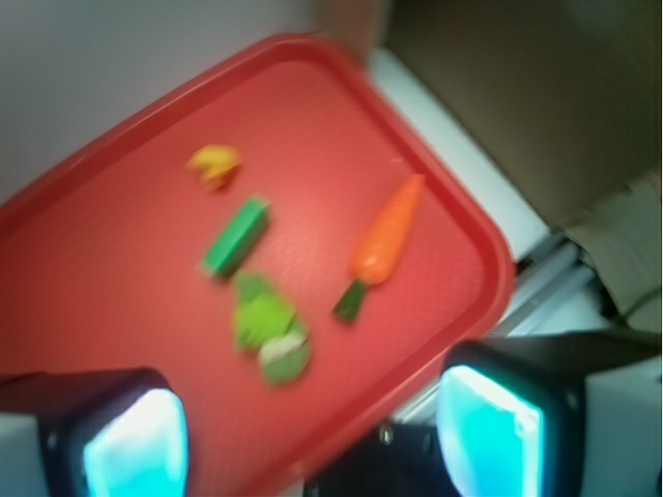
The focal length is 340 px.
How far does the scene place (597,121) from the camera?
0.637 ft

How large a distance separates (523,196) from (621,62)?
0.130 m

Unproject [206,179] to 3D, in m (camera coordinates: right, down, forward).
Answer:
(-0.084, -0.057, 0.263)

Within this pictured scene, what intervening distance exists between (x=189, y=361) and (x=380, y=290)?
5.94 inches

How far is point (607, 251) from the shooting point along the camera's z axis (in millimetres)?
247

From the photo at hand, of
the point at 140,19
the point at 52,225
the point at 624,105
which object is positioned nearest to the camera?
the point at 624,105

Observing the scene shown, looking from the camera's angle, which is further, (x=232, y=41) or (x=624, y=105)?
(x=232, y=41)

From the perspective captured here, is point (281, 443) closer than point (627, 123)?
No

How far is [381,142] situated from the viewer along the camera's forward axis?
0.934 feet

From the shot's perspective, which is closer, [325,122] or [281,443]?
[281,443]

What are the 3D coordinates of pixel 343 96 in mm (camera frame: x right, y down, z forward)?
(25, -136, 294)

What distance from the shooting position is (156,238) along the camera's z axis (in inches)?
10.48

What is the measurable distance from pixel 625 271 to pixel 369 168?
0.216 m

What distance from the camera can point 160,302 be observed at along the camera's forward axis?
0.838 feet

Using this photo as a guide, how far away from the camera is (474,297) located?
255 millimetres

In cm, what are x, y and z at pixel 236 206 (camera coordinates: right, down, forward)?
(-6.2, -3.8, 27.2)

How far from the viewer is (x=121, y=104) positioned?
0.876 ft

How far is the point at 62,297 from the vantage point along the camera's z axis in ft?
0.838

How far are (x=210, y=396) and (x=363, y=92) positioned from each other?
26.7cm

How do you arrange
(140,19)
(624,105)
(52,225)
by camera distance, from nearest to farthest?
(624,105)
(140,19)
(52,225)

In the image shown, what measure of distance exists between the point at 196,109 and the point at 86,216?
0.128 meters

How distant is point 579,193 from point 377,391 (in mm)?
203

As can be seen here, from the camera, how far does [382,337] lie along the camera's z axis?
251 millimetres
